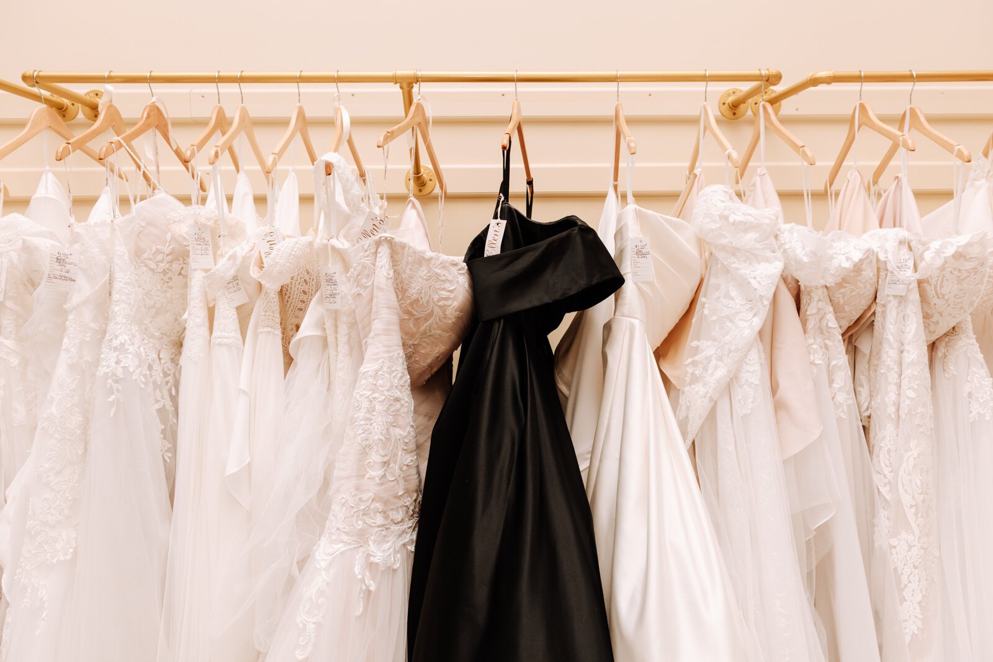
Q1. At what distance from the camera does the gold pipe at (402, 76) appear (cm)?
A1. 156.3 cm

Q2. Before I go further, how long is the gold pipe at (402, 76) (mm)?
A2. 1730 mm

